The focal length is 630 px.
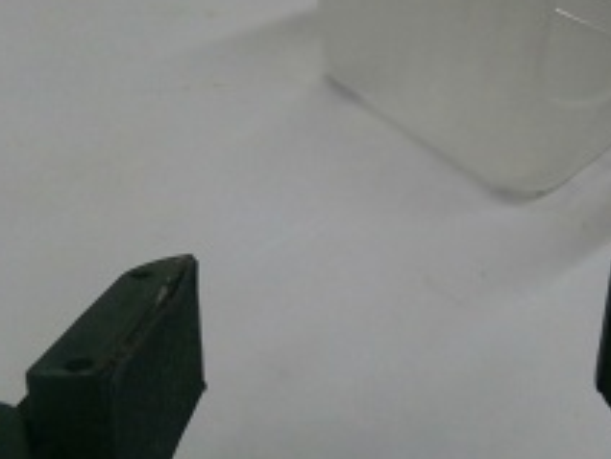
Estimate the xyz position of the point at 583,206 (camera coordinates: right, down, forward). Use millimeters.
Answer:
(111, -9, 243)

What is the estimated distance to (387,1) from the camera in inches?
9.30

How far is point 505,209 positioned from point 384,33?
0.273 feet

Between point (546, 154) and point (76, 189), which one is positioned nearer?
point (546, 154)

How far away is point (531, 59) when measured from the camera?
0.197 m

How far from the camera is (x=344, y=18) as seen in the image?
0.262m

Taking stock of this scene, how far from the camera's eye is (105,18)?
33.8 cm

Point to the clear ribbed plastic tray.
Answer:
(551,33)

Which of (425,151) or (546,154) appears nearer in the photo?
(546,154)

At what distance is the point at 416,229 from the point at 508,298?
43 millimetres

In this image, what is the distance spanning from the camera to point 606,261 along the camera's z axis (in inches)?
8.78

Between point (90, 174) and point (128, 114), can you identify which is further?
point (128, 114)

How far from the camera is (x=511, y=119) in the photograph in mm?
216

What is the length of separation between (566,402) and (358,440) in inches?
2.56

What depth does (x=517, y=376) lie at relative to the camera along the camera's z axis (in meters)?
0.189

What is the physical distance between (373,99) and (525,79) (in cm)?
8.4

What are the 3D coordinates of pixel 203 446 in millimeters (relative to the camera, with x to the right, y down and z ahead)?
(-28, 60, 173)

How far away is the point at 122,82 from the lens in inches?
11.72
